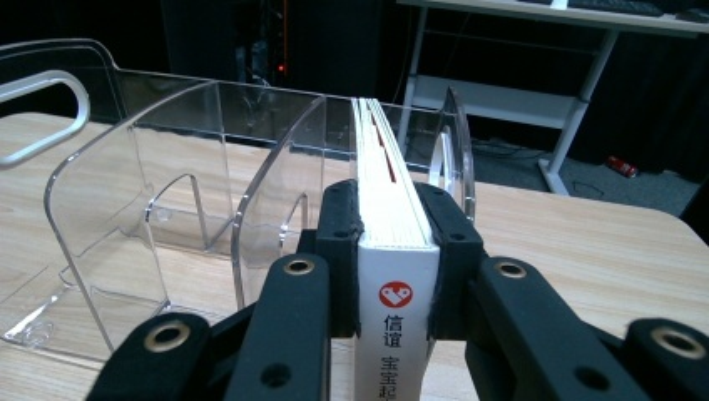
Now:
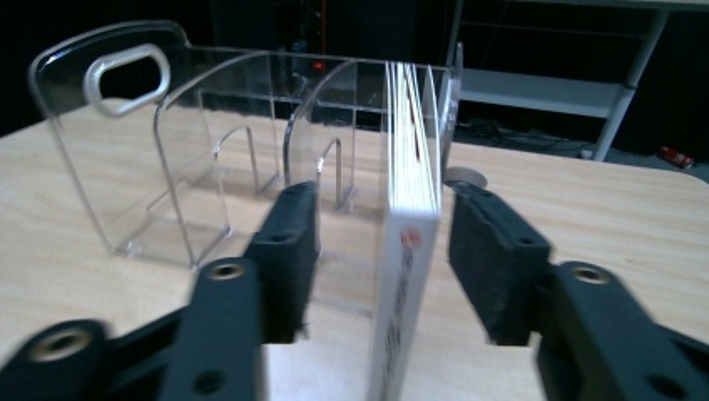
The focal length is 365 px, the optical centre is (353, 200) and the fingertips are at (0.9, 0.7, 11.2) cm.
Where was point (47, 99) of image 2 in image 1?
out of view
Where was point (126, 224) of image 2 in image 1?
[31, 297]
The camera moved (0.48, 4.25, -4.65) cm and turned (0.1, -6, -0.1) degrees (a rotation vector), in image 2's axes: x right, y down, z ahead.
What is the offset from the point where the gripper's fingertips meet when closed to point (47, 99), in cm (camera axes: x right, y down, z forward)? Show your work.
In image 1: out of view, so can't triangulate
Depth by eye ≈ 21.5 cm
Right of the camera ≈ -18.3 cm
Down from the camera ≈ -6.0 cm
Offset = (right, down, depth) - fingertips = (-18.3, -6.0, 21.5) - (0.9, 0.7, 11.2) = (-19.2, -6.7, 10.3) cm
Between the fingers? no
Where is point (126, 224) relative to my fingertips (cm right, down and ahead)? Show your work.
In image 1: (31, 297)
Lens distortion: small
With the camera's turn undone = (31, 297) rotated by (-0.1, 6, 0.1) degrees = (93, 289)
Shift in y = 289 - 224 = 65 px
Pixels from centre = 289 - 200 = 89 px
Depth = (focal length * move down - pixels from centre * move ahead) / shift = (365 * 4.25 - 89 * (-4.65)) / 65 = (1551.25 - (-413.85)) / 65 = 1965.1 / 65 = 30.2 cm
Right of the camera ≈ -19.0 cm
Down from the camera ≈ 2.1 cm
Offset = (right, down, depth) - fingertips = (-19.0, 2.1, 30.2) - (0.9, 0.7, 11.2) = (-19.9, 1.4, 19.0) cm
Between the fingers? no
